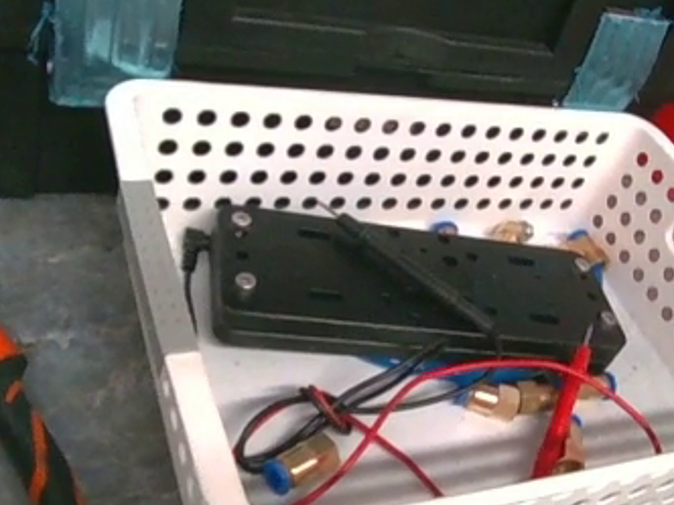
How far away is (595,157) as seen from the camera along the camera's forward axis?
45.1 centimetres

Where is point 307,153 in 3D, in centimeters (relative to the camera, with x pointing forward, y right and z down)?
(38.9, -1.4, -4.8)

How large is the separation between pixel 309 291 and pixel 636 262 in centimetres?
19.5

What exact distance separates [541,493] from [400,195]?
0.217 metres

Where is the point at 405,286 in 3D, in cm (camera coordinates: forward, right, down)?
(37.3, 3.2, 1.6)

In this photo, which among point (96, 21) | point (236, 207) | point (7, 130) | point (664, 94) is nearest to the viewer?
point (96, 21)

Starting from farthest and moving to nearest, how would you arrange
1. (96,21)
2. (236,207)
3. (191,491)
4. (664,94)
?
(664,94)
(236,207)
(96,21)
(191,491)

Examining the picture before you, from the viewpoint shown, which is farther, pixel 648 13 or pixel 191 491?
pixel 648 13

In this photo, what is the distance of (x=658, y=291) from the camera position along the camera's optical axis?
0.417 meters

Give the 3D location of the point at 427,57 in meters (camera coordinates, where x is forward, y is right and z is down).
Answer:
(0.391, 0.045, -0.095)

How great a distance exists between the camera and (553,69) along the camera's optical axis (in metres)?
0.415

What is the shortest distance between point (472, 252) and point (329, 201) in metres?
0.078

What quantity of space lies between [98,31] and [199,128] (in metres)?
0.059

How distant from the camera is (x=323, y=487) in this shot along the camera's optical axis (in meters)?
0.307

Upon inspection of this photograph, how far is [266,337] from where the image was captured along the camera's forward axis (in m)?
0.351

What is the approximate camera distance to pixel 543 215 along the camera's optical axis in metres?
0.466

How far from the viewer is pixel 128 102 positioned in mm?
336

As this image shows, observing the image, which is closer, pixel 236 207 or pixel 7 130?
pixel 7 130

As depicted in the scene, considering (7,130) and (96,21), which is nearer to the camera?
(96,21)

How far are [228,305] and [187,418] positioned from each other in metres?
0.115

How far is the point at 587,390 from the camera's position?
0.375 m

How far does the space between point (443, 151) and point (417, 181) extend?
0.023 metres

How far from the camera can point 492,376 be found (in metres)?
0.359
